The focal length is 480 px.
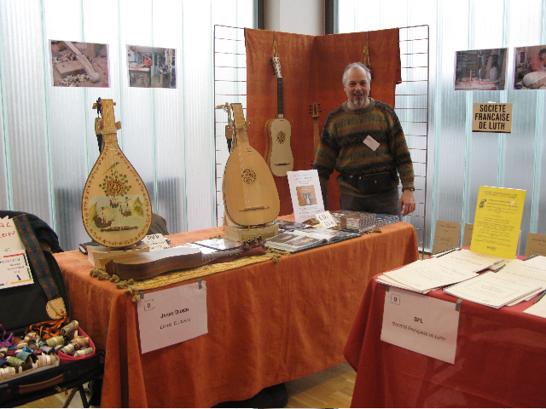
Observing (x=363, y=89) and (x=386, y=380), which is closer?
(x=386, y=380)

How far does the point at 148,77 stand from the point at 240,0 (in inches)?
39.9

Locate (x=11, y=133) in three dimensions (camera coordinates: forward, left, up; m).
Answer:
(2.64, 1.43, 0.39)

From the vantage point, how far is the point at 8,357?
121 cm

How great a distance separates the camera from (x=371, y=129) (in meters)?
2.43

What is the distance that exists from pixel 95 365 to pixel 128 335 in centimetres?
12

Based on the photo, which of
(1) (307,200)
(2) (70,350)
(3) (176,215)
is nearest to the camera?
(2) (70,350)

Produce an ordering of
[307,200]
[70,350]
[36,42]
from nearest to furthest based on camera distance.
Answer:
[70,350]
[307,200]
[36,42]

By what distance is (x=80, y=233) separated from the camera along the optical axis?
2.96 metres

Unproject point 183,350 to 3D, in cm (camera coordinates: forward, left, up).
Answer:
(146, 27, -44)

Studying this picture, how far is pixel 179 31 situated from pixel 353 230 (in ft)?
6.31

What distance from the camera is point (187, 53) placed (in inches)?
126

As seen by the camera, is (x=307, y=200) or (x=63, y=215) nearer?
(x=307, y=200)

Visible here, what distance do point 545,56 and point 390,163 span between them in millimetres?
1139

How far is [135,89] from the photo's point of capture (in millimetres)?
3012

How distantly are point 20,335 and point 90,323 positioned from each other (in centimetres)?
19

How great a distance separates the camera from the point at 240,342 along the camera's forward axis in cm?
163

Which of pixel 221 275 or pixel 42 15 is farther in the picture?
pixel 42 15

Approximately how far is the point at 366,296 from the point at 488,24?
93.9 inches

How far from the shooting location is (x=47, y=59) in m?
2.70

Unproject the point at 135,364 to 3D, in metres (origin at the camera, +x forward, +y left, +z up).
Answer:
(1.31, 0.37, -0.43)

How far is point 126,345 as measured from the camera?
133cm

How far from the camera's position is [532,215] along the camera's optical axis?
296cm
